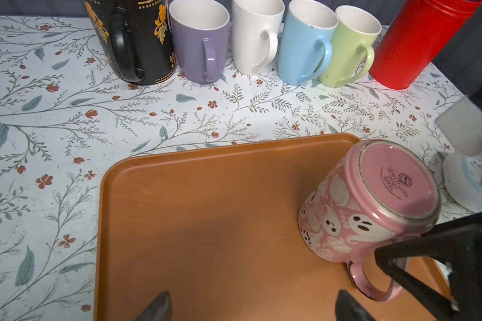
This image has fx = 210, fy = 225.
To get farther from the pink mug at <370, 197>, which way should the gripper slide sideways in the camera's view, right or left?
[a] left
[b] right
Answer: [a] left
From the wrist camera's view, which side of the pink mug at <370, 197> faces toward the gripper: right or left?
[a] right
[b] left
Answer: [b] left
